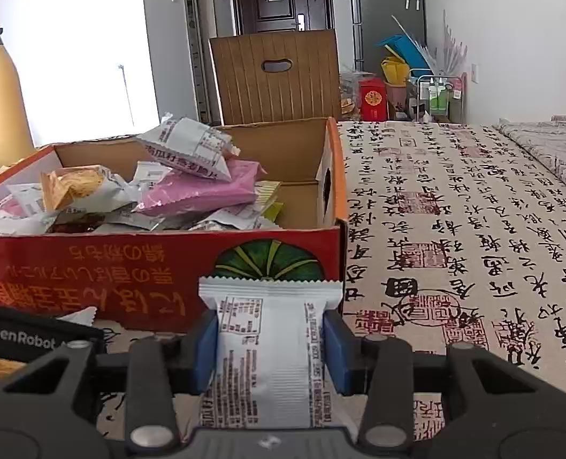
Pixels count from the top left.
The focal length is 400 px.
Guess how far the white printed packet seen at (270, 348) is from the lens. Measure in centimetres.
12.0 centimetres
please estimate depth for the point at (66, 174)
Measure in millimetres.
273 millimetres
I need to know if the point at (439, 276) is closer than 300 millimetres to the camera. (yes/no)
yes
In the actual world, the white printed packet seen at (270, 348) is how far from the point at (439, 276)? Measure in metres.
0.167 metres
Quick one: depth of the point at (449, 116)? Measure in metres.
1.881 metres
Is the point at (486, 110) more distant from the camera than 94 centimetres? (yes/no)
yes
